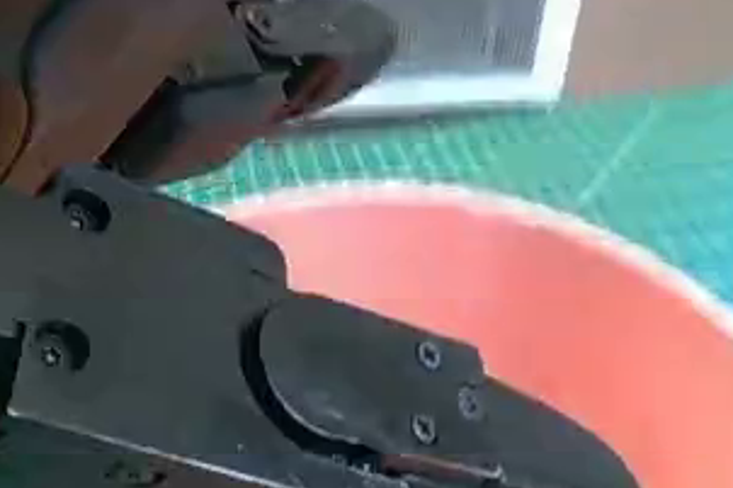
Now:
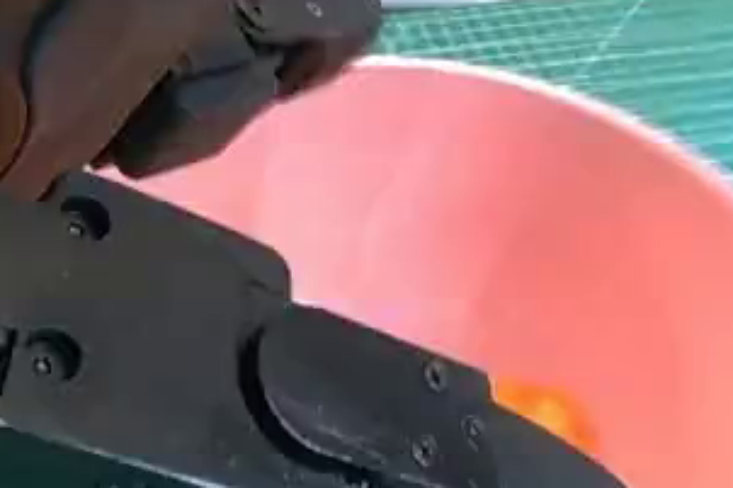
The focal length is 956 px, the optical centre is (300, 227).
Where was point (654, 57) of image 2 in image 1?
[673, 161]
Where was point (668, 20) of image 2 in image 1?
[688, 124]
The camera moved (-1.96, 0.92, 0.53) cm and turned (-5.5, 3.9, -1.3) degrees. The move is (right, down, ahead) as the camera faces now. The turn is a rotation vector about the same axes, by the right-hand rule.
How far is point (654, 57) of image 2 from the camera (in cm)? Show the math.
In image 1: (673, 161)
Lens distortion: small
Without the rotation = (673, 161) rotated by (5.5, -3.9, 1.3) degrees = (606, 78)
Parallax in x = 606 - 654 = -48 px
Pixels from centre = 606 - 300 = 306 px
Depth = (focal length * move right - pixels from centre * move ahead) / parallax = (956 * (-1.96) - 306 * 0.53) / (-48) = (-1873.76 - 162.18) / (-48) = -2035.94 / (-48) = 42.4 cm
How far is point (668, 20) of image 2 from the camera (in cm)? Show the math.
In image 1: (688, 124)
Lens distortion: small
Without the rotation = (688, 124) rotated by (5.5, -3.9, 1.3) degrees = (622, 42)
Parallax in x = 622 - 668 = -46 px
Pixels from centre = 622 - 300 = 322 px
Depth = (focal length * move right - pixels from centre * move ahead) / parallax = (956 * (-1.96) - 322 * 0.53) / (-46) = (-1873.76 - 170.66) / (-46) = -2044.42 / (-46) = 44.4 cm
